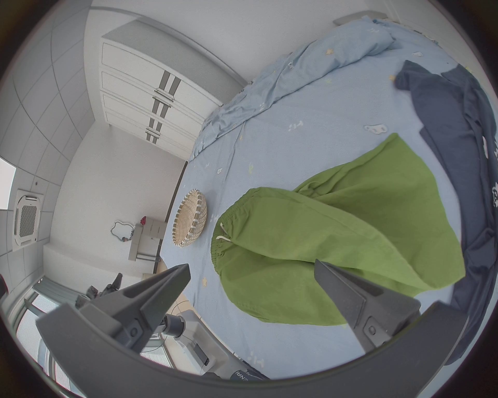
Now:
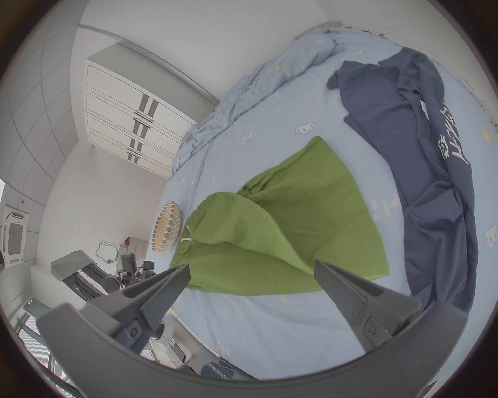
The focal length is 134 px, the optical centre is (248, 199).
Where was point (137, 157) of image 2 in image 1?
[156, 137]
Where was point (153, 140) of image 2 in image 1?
[174, 120]
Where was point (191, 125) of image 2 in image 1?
[215, 105]
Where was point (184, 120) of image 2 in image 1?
[208, 100]
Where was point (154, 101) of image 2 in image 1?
[176, 78]
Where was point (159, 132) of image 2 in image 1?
[181, 112]
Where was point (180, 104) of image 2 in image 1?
[204, 82]
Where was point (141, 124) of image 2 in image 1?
[161, 103]
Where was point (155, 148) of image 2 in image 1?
[176, 128]
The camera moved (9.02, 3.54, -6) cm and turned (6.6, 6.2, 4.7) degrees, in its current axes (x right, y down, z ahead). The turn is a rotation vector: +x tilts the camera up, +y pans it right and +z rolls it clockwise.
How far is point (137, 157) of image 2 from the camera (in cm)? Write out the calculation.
In image 1: (156, 137)
Lens distortion: too large to triangulate
Estimated depth ~ 175.1 cm
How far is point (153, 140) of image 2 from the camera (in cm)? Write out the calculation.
In image 1: (174, 120)
Lens distortion: too large to triangulate
Estimated depth ~ 144.1 cm
